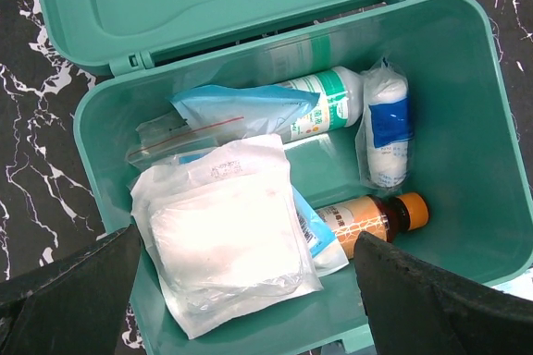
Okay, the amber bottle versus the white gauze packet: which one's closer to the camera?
The white gauze packet

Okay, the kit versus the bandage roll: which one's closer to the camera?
The kit

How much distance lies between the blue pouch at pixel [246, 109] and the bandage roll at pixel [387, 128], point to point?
4.2 inches

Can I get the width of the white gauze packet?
4.1 inches

